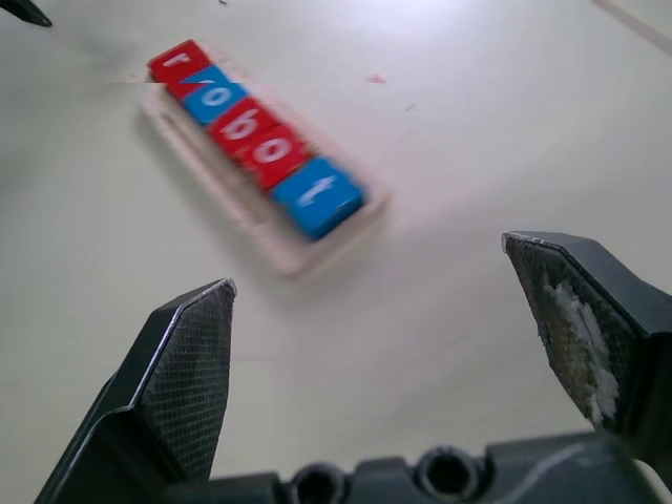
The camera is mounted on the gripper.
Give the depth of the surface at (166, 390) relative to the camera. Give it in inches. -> I'd say 2.7in.
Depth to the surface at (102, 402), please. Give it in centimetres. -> It's roughly 6.1cm from the lens.
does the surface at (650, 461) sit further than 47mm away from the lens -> yes
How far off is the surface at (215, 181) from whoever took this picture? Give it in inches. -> It's about 7.8in away.
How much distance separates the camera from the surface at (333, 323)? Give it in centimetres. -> The surface at (333, 323) sits about 16.2cm away.
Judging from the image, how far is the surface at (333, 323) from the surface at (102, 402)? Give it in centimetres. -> The distance is about 10.7cm.
